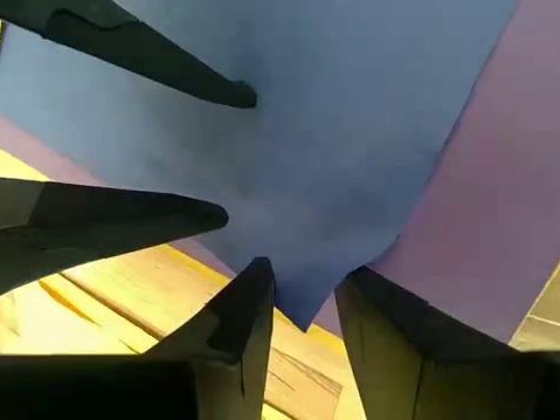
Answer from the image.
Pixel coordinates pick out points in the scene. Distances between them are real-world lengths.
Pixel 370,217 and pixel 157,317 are 4 inches apart.
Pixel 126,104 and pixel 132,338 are 4 inches apart.
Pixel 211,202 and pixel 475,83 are 3 inches apart.
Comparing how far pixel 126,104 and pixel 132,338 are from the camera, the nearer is pixel 126,104.
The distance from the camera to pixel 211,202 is 5 inches.
